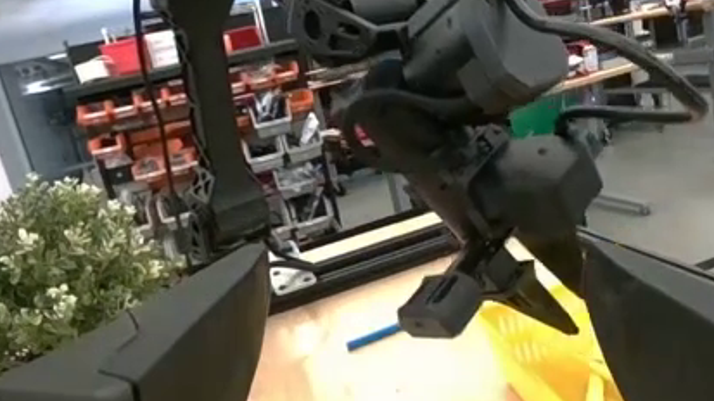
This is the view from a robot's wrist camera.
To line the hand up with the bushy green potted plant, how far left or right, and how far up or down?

Translate 10.4 inches to the left and 6.5 inches down.

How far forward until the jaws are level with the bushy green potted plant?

Looks like 11.0 inches.

